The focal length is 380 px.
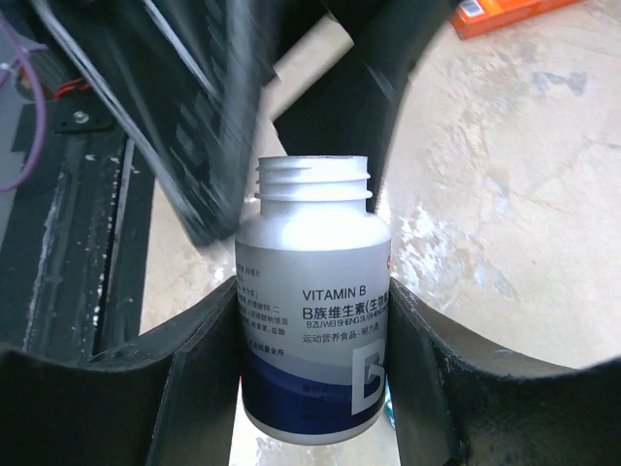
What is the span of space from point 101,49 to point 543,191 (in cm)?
37.9

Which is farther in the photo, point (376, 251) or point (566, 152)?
point (566, 152)

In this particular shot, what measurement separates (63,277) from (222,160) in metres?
0.363

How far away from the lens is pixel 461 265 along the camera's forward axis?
0.343 meters

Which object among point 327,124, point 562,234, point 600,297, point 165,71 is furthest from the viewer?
point 562,234

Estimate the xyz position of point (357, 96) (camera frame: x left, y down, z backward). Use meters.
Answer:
(-0.016, -0.057, -0.153)

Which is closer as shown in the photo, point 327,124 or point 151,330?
point 151,330

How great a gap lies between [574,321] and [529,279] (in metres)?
0.049

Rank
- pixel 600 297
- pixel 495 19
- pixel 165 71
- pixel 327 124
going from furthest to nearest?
pixel 495 19 → pixel 600 297 → pixel 327 124 → pixel 165 71

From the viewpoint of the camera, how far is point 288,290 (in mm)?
103

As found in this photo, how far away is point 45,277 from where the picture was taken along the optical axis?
0.365 metres

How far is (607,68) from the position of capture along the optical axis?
0.404 m

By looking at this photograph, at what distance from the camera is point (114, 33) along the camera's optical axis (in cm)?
9.6

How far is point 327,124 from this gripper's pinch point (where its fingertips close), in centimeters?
6.7

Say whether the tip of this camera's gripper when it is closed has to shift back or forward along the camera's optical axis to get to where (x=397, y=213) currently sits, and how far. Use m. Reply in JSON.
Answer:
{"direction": "forward", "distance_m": 0.216}

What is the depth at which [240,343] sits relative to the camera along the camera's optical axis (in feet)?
0.403

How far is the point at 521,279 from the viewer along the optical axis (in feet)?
1.095

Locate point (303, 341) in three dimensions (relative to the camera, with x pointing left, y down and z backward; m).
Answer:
(0.004, 0.028, -0.106)

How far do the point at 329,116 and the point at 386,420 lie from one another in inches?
9.79

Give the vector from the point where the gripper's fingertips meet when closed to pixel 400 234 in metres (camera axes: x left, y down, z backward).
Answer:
(-0.078, -0.022, -0.208)

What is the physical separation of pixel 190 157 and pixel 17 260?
0.390 metres

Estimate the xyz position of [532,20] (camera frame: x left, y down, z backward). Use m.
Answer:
(-0.247, -0.252, -0.436)

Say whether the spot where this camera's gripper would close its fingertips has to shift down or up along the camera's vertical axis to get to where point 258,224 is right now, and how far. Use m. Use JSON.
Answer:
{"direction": "up", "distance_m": 0.022}

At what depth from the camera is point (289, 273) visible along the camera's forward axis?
4.02 inches

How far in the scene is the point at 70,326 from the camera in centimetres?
34.8

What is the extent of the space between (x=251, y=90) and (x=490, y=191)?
0.336m

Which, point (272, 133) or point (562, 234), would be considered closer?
point (562, 234)
